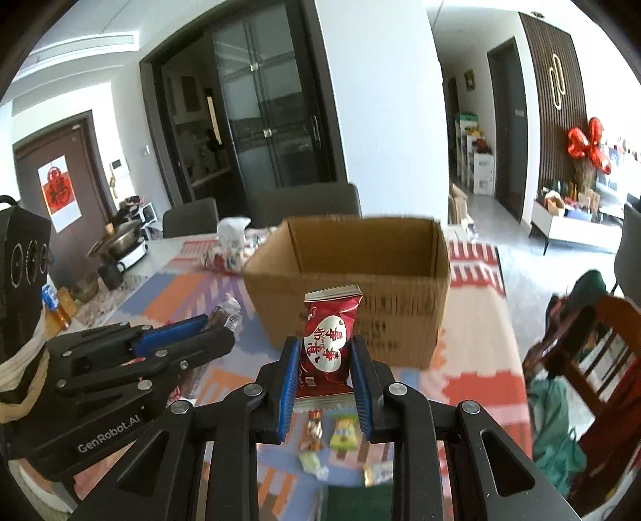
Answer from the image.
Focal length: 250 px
The distance from the camera to the spot at <296, 131> comes out to 53.7 in.
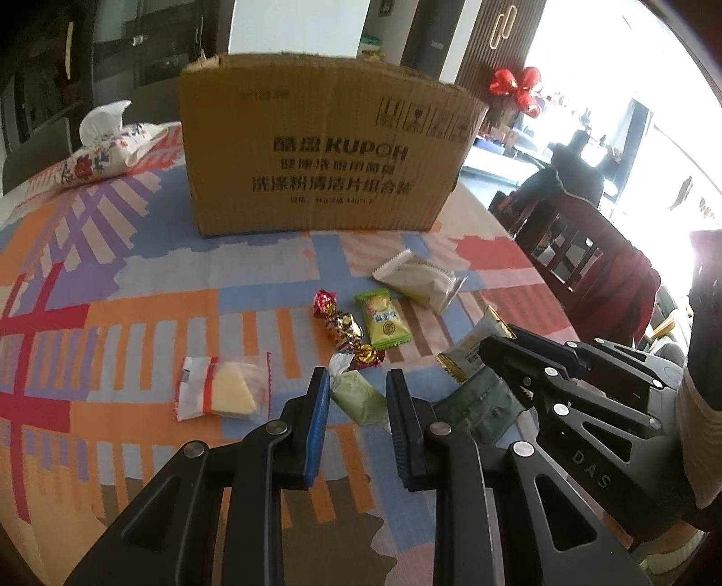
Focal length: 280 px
The distance from the camera to the spot at <144, 429> comes out to 4.6 in.
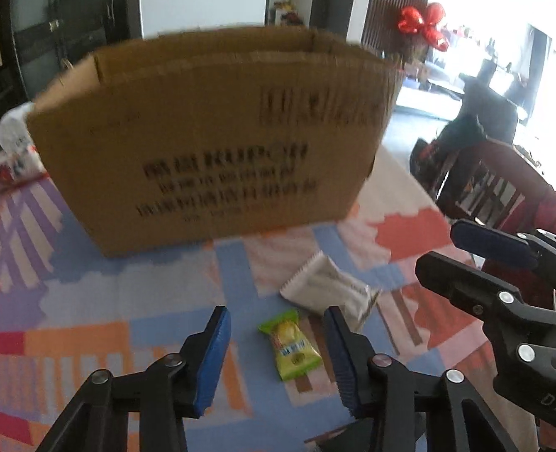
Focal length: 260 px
The distance from the camera to the spot at <357, 406> comes out to 2.2 in.
